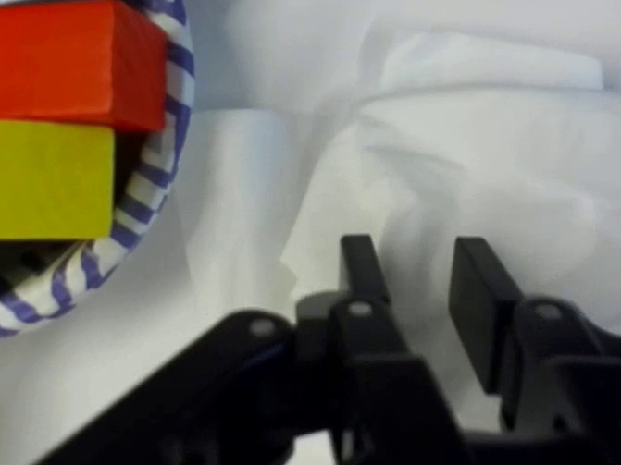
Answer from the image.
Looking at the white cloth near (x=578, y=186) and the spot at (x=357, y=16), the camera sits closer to the white cloth near (x=578, y=186).
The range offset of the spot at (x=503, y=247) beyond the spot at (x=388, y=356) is 8 cm.
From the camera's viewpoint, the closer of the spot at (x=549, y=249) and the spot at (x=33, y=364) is the spot at (x=549, y=249).
